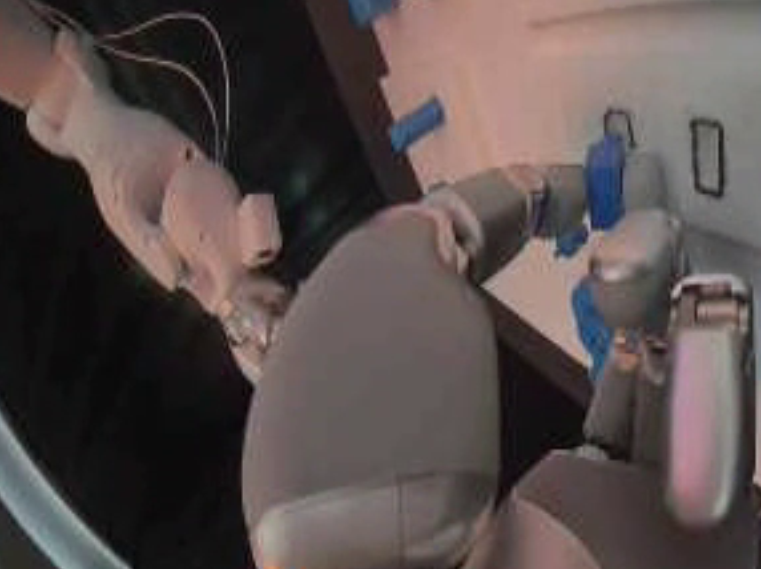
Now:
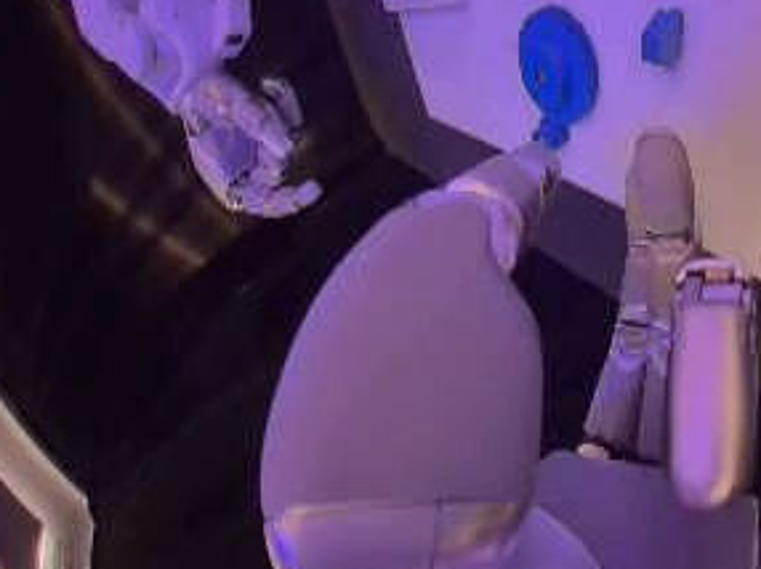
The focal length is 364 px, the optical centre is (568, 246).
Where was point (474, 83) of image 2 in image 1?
[522, 287]
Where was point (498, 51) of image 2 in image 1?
[547, 279]
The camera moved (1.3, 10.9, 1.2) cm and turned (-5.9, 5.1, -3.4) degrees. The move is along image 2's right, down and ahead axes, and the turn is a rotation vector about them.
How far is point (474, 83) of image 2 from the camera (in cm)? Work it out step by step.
In image 1: (522, 287)
Lens distortion: too large to triangulate
Depth: about 30.5 cm
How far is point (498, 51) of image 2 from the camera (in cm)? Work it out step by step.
In image 1: (547, 279)
Lens distortion: too large to triangulate
Depth: about 25.9 cm
